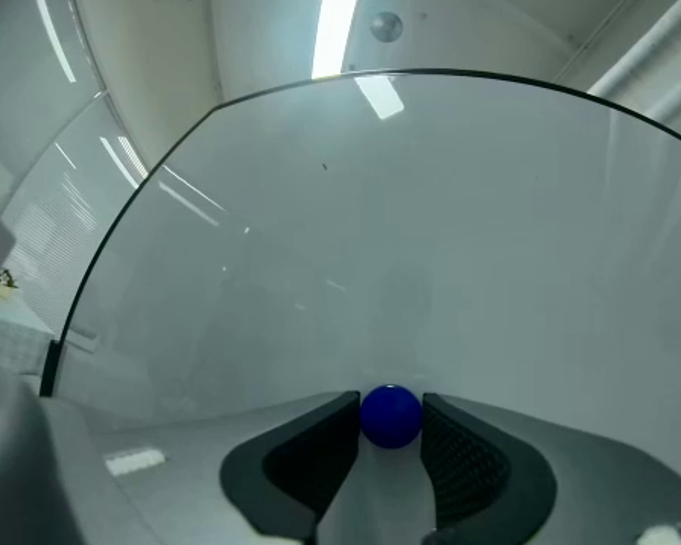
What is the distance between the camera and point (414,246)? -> 138 millimeters
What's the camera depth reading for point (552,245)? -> 107 millimeters
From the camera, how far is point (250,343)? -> 143 millimeters
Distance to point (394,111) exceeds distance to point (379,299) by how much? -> 99 millimeters
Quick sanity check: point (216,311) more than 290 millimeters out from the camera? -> no
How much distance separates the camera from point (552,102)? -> 176 millimeters
